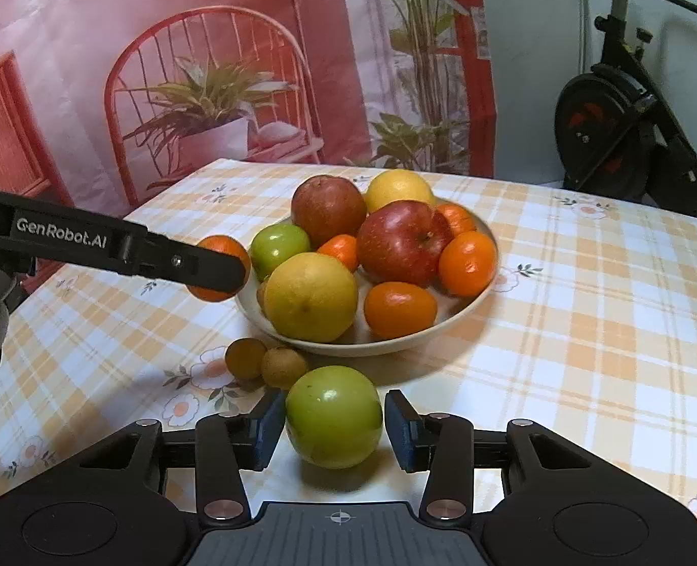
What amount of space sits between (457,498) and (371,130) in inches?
33.33

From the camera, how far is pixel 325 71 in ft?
2.29

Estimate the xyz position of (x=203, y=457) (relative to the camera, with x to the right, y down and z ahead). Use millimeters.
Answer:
(-31, 37, 71)

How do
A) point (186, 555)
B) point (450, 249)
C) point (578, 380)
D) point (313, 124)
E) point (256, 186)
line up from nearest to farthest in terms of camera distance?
point (186, 555) → point (578, 380) → point (450, 249) → point (256, 186) → point (313, 124)

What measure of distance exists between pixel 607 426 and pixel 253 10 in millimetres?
790

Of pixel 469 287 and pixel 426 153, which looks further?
pixel 426 153

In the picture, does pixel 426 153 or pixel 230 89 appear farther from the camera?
pixel 426 153

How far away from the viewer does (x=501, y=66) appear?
109.8cm

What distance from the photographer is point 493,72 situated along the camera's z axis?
0.83 m

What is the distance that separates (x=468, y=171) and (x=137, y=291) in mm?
885

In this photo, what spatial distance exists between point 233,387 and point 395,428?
143 millimetres

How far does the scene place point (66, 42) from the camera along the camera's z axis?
0.43 metres

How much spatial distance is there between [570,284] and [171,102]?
2.289 feet

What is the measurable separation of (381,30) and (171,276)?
30.76 inches

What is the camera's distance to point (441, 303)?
24.3 centimetres

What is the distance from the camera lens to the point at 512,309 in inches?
9.29

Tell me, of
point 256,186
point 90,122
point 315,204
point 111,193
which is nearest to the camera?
point 315,204

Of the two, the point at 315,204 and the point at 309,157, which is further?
the point at 309,157

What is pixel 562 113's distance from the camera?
112.5cm

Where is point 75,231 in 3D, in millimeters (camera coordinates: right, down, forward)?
(-91, -19, 101)

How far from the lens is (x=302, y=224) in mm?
296

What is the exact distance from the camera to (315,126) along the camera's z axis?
29.85 inches

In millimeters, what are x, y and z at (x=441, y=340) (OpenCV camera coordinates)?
(57, 35, 226)
